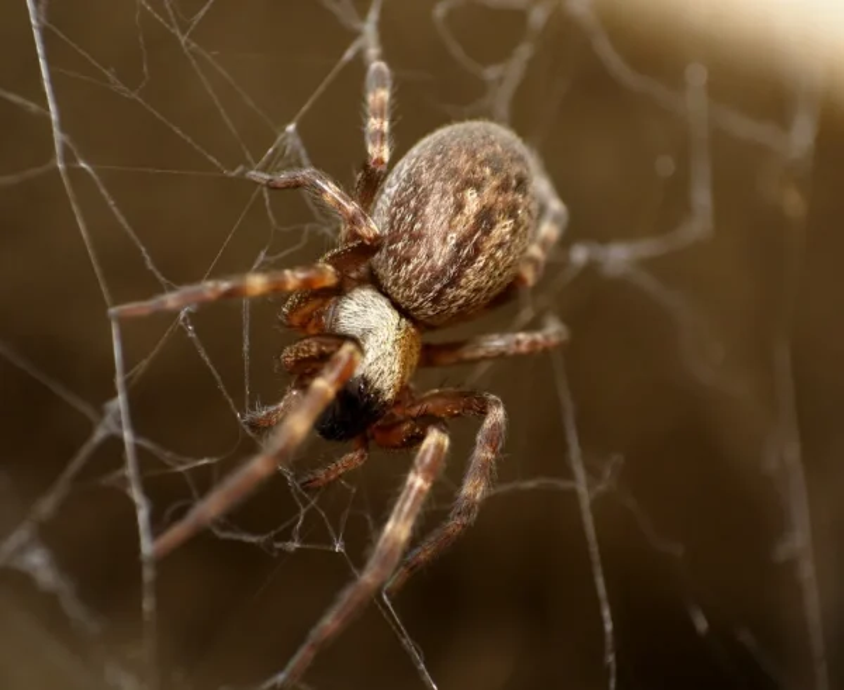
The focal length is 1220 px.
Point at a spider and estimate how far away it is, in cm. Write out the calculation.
Location: (380, 327)
Edge pixels: (266, 686), (464, 124)
Apparent size = √((464 - 266)² + (686 - 124)²) = 596 px
Actual size ≈ 1.7 cm
Distance from the camera = focal length × actual size / apparent size = 1220 × 1.7 / 596 = 3.5 cm
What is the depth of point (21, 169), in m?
0.039
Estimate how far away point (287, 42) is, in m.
0.044
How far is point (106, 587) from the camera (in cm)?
4.3
